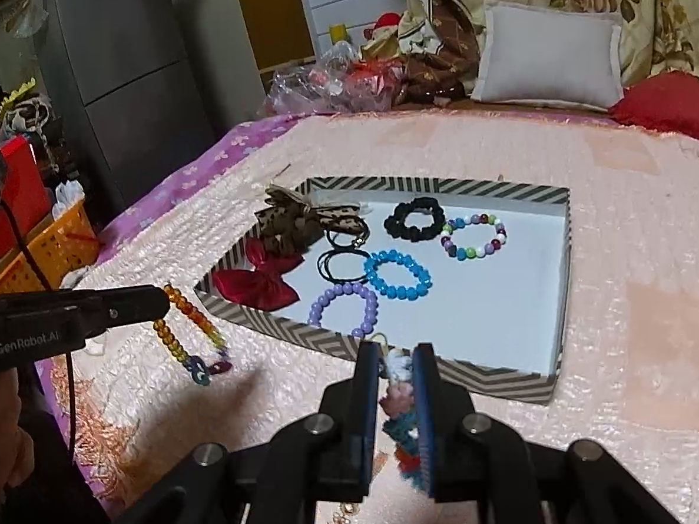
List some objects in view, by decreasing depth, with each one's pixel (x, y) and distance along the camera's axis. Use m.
brown bow hair tie: [290, 224]; 0.383 m
black hair tie: [394, 225]; 0.382 m
red bow: [263, 288]; 0.335 m
striped shallow box: [512, 383]; 0.203 m

